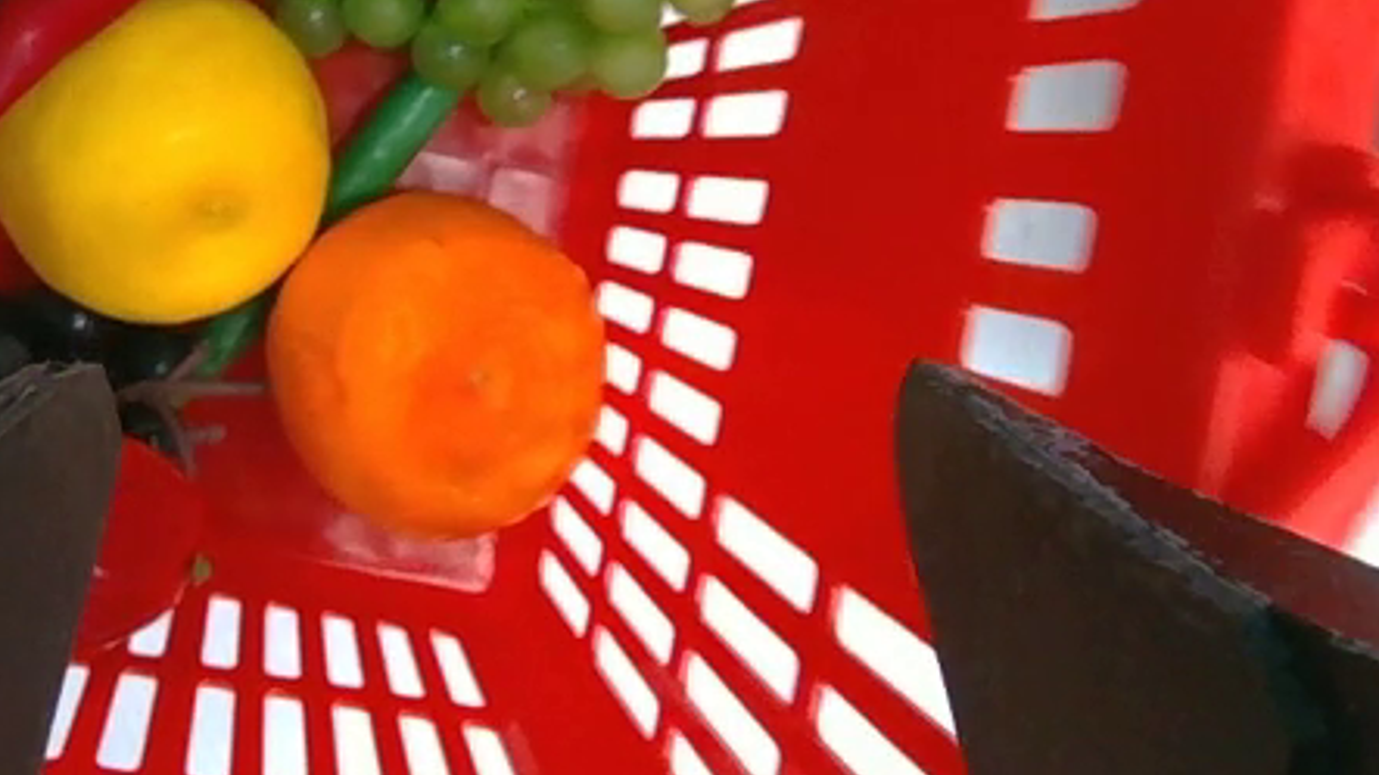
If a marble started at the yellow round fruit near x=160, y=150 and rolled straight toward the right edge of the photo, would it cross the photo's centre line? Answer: Yes.
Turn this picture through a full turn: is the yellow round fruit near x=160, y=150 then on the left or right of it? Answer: Left.
